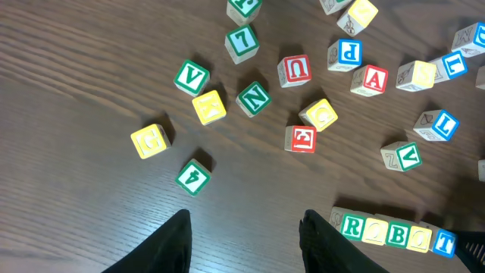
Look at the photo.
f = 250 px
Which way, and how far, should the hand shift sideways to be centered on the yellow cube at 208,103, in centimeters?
4.0 centimeters left.

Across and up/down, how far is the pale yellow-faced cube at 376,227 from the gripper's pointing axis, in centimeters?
16.1 centimeters right, 15.9 centimeters down.

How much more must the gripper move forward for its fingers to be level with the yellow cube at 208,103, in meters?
0.192 meters.

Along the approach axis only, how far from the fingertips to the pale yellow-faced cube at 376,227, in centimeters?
14.8 centimeters.

